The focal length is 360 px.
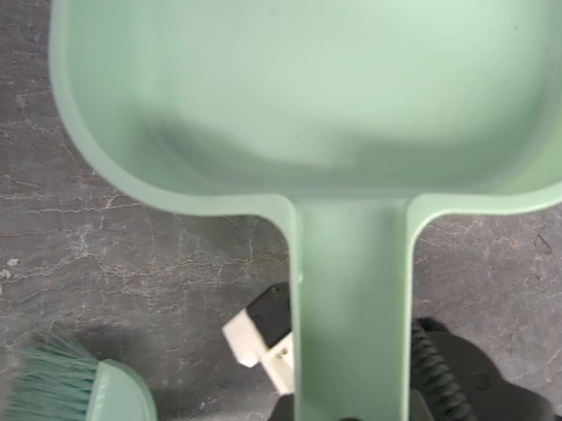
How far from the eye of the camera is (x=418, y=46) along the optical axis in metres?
0.105

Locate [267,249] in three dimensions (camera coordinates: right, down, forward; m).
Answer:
(-0.012, 0.040, 0.403)

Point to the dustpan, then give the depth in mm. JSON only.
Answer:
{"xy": [350, 37], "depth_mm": 109}

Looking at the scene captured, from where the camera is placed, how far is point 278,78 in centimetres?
11.3

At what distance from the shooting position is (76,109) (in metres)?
0.090

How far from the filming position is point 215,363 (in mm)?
356

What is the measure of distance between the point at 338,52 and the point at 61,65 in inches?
2.80

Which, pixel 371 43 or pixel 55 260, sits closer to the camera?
pixel 371 43

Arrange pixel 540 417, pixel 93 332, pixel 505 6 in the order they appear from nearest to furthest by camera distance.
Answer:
1. pixel 505 6
2. pixel 540 417
3. pixel 93 332

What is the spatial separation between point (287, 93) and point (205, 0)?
0.036 metres

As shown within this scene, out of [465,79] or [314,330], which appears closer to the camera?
[314,330]

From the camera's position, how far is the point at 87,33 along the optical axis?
0.099m

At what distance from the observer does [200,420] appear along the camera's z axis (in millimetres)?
339

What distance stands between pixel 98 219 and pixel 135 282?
0.064 m

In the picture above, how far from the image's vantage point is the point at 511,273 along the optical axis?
521 millimetres

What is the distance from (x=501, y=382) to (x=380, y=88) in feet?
0.394

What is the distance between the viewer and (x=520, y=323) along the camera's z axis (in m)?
0.498

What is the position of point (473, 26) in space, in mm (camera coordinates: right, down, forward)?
(59, -53, 101)
